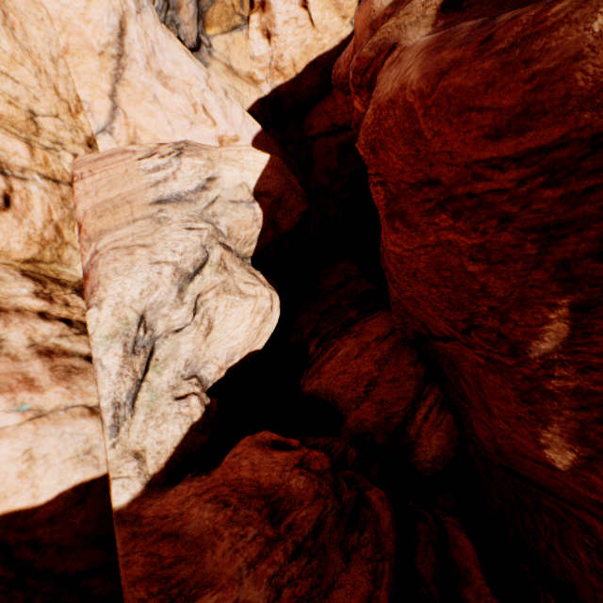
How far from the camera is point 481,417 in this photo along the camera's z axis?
6.75m

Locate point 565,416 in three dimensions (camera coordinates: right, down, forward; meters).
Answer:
(4.19, 1.83, 4.78)

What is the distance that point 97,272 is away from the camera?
6637 millimetres

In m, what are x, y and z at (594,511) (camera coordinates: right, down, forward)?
(5.22, 3.73, 5.36)

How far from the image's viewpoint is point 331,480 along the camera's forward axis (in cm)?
670

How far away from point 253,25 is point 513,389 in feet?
81.8

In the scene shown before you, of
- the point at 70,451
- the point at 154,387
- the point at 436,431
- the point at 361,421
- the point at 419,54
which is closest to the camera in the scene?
the point at 419,54

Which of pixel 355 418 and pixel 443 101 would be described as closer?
pixel 443 101

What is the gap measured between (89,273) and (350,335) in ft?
30.1

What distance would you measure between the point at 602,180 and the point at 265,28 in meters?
23.3

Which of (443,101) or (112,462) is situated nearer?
(443,101)

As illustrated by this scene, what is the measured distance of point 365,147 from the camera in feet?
24.3

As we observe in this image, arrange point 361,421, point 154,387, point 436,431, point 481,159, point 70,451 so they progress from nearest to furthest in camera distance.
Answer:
point 481,159
point 70,451
point 154,387
point 436,431
point 361,421

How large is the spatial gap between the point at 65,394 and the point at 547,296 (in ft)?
30.6

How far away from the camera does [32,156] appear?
8.24 meters

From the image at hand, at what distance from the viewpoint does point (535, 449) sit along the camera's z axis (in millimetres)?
5340

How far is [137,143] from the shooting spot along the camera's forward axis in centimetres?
1090

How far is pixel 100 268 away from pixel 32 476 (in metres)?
4.13

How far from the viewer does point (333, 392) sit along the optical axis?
12.2m

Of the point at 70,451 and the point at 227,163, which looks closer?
the point at 70,451

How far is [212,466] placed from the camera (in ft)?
25.0

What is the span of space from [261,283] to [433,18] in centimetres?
792

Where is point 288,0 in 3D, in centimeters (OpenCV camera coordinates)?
(-78, -1838, 1841)
